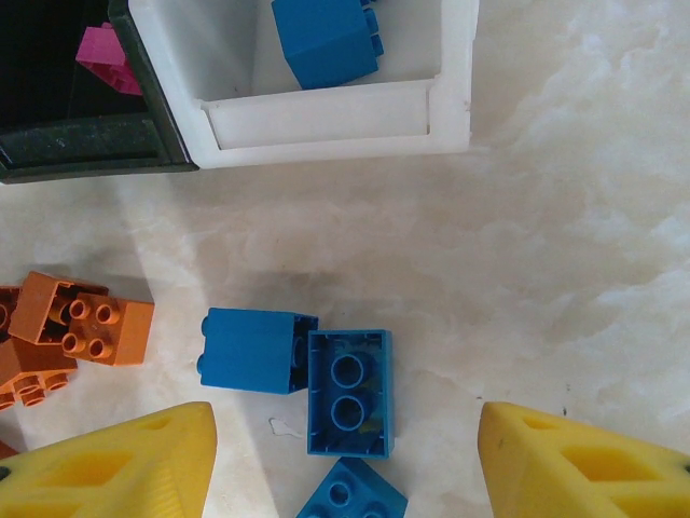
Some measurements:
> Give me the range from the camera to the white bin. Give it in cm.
17.4 cm
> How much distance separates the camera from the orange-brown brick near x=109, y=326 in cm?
20.1 cm
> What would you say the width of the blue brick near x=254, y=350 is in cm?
4.2 cm
